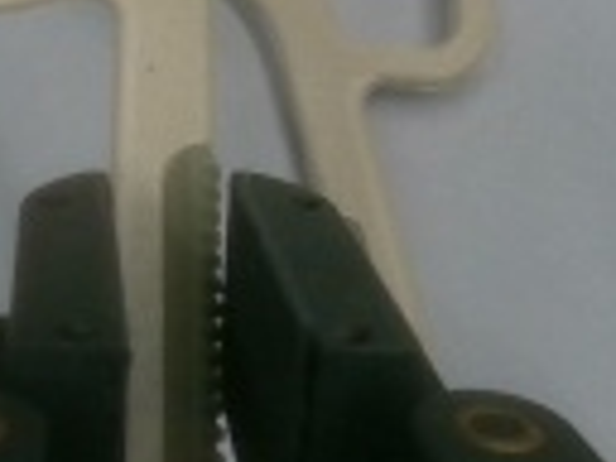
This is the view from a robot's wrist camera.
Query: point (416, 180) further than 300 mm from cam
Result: No
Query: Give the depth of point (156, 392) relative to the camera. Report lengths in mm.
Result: 88
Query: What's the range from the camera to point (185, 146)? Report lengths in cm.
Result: 9.6
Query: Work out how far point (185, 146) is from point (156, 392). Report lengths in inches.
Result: 0.9
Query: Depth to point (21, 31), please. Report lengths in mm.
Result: 168
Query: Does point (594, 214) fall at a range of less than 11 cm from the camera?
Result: No
